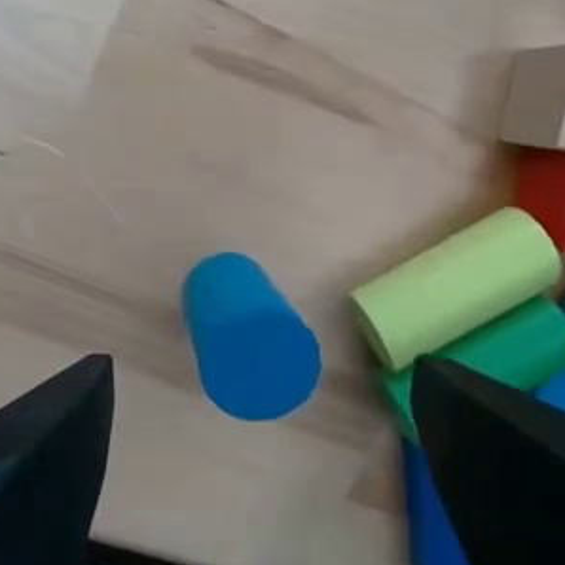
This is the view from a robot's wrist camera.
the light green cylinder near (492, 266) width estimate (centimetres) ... 2.8
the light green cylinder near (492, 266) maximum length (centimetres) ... 6.4
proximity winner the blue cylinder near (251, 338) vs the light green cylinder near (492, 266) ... blue cylinder
